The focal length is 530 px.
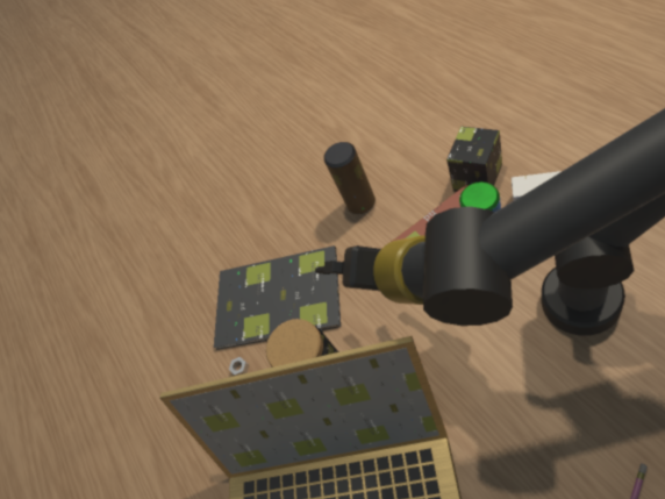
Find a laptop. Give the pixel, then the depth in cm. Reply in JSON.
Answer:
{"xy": [330, 446], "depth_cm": 68.9}

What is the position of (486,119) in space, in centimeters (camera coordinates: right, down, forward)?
(27.5, -23.3, 95.2)

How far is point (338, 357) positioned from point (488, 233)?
225 millimetres

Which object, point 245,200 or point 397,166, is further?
point 245,200

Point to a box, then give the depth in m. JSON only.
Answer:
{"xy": [474, 157], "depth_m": 0.810}

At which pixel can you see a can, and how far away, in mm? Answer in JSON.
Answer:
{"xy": [349, 177], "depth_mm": 844}

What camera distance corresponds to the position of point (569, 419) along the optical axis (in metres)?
0.655

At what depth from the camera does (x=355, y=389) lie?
2.029ft

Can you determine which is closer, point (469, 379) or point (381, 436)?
point (381, 436)

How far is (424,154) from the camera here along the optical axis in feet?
3.131

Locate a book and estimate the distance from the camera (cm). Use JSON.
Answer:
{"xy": [276, 297], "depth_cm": 87.9}

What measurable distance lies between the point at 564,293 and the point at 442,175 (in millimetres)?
321

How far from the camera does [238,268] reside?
938 mm

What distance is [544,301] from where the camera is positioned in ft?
2.328

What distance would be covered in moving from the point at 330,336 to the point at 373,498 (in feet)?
0.796

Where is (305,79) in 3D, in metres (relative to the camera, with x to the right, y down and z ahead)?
(-0.060, -0.374, 1.176)

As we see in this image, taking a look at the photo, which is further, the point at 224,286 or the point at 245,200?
the point at 245,200

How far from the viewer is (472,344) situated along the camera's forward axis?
74.3 cm

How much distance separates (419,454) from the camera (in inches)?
26.65

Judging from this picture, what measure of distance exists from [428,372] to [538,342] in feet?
0.506

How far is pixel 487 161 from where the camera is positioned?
0.801 metres
